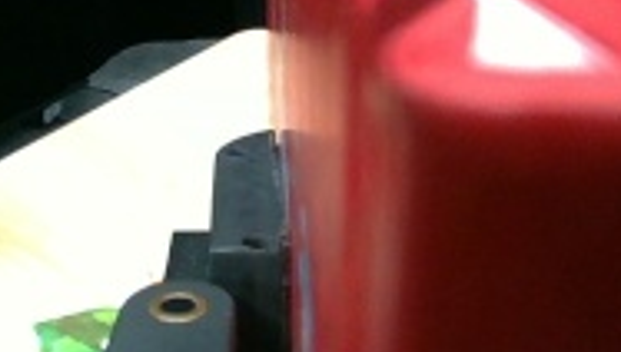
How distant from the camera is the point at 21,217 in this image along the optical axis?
1.616 ft

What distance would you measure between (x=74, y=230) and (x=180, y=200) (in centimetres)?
7.4

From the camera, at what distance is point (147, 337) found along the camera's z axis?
0.240ft

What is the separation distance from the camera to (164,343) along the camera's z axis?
0.072m

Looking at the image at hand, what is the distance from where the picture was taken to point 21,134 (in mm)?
1736

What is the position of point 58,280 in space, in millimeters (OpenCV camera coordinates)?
(-155, 64, 435)

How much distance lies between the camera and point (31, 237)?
18.60 inches

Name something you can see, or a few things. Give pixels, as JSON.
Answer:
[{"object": "red book", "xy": [616, 247]}]

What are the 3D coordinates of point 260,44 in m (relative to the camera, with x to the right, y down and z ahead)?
(-0.049, -0.128, 0.697)

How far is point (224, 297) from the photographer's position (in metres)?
0.080

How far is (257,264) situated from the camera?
3.63 inches

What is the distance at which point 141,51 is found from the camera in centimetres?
196.1
